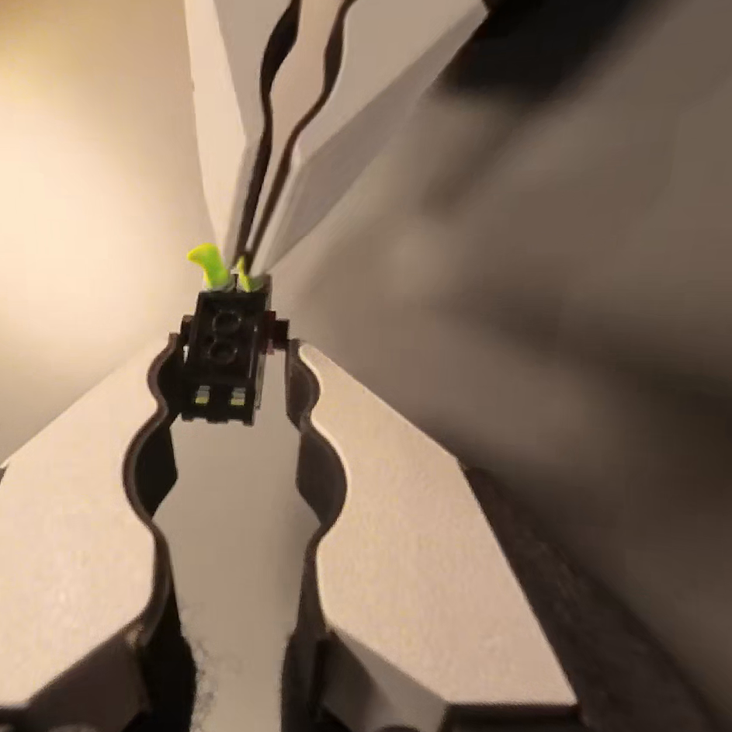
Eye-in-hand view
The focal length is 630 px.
Is distance camera to point (628, 414) smaller than 80 millimeters? Nope.
Depth reading at point (594, 244)? Approximately 176 millimeters.
Distance of point (628, 414) relative to point (194, 393)? Approximately 100 millimeters.
Need the farther of point (81, 341) and point (194, 393) from the camera. Point (81, 341).
i need the depth for point (414, 88) Approximately 128 millimeters.
